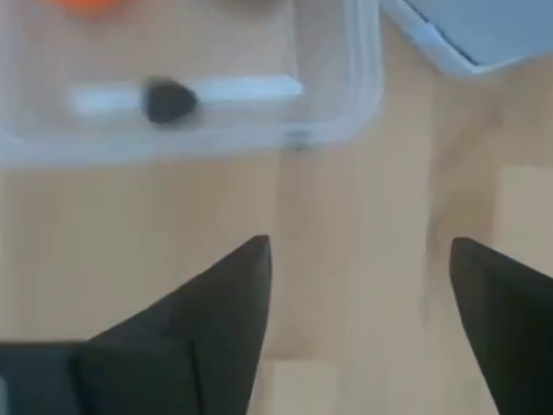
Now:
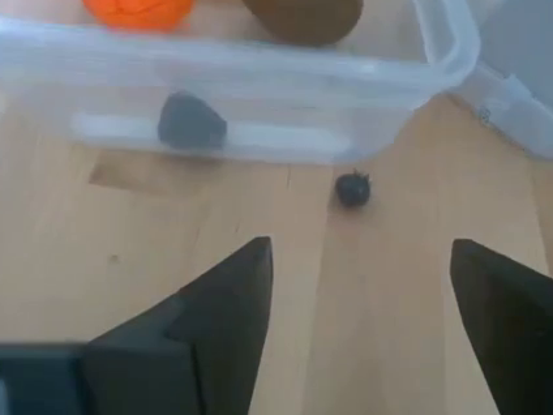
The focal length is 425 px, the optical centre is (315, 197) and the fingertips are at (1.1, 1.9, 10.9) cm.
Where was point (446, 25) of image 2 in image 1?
[361, 59]
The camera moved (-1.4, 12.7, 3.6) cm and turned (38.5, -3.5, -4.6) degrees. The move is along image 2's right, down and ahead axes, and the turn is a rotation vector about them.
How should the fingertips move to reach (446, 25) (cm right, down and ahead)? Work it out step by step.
Same point in image 1: (361, 59)
Lens distortion: small
With the camera's turn undone = (361, 59) rotated by (-38.5, 3.5, 4.6) degrees = (389, 361)
Parallax in y = 361 - 25 = 336 px
Pixels from centre = 361 - 197 = 164 px
Depth = (focal length * move down - pixels from centre * move ahead) / parallax = (425 * 12.7 - 164 * 3.6) / 336 = (5397.5 - 590.4) / 336 = 4807.1 / 336 = 14.3 cm
Right of the camera = (x - centre x) * depth / focal length = (446 - 315) * 14.3 / 425 = 4.4 cm
Down from the camera = (y - centre y) * depth / focal length = (25 - 197) * 14.3 / 425 = -5.8 cm
From the fingertips = (right, down, depth) - fingertips = (4.4, -5.8, 14.3) - (1.1, 1.9, 10.9) = (3.3, -7.7, 3.4) cm
Between the fingers? no
